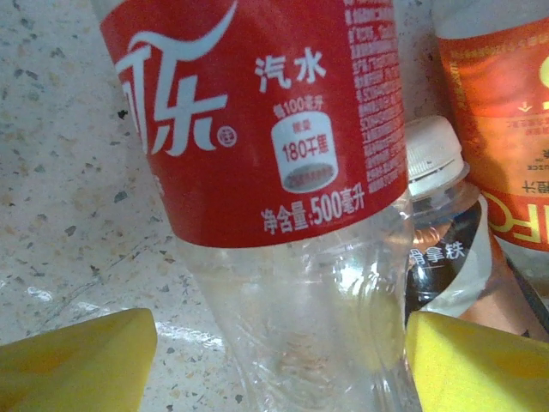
* **the orange-label bottle offset from the fingertips along pointing direction:** 2.7 centimetres
* **gripper lateral delta to the orange-label bottle:** Right 5.6 centimetres
* **Camera frame vertical offset sign from the tool axis for the orange-label bottle:** Up
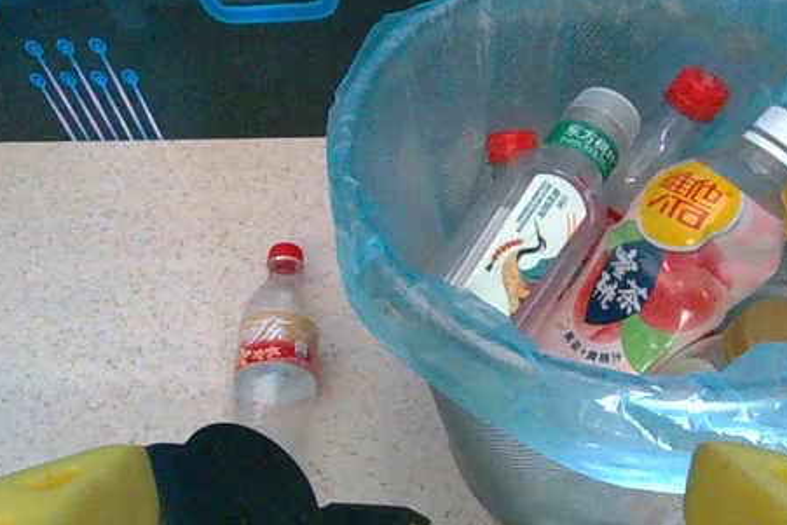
* **the bottle at (540, 210) offset from the fingertips along pointing direction:** 23.4 centimetres
* **gripper lateral delta to the red cap at (698, 95):** Right 15.5 centimetres
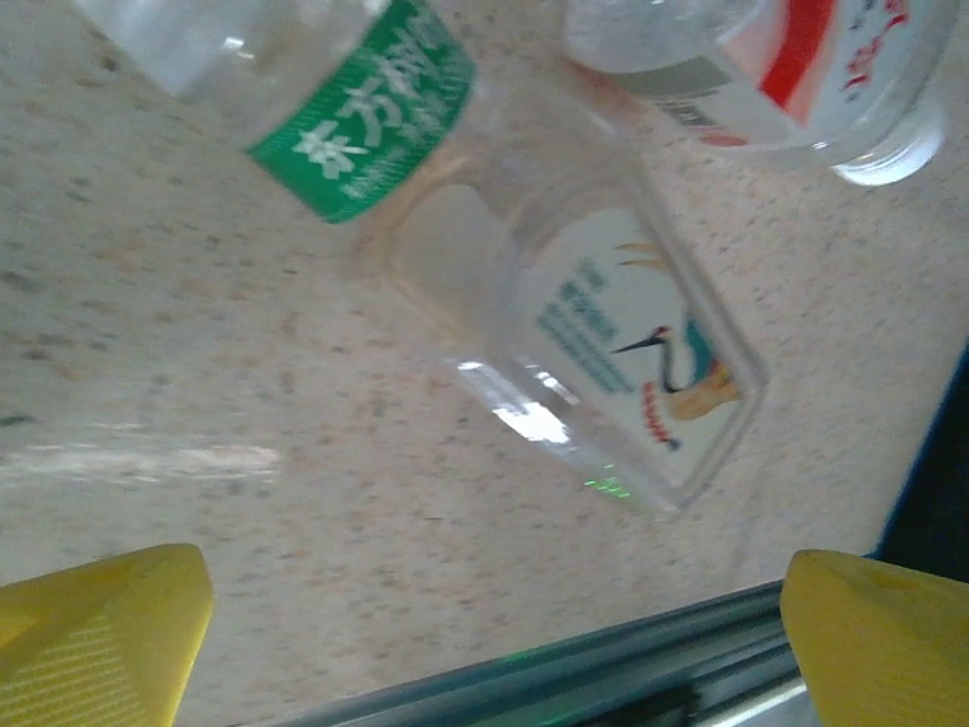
* **the label at (395, 97) offset from the fingertips along pointing direction:** 2.9 centimetres
* **gripper lateral delta to the label at (395, 97):** Left 1.5 centimetres
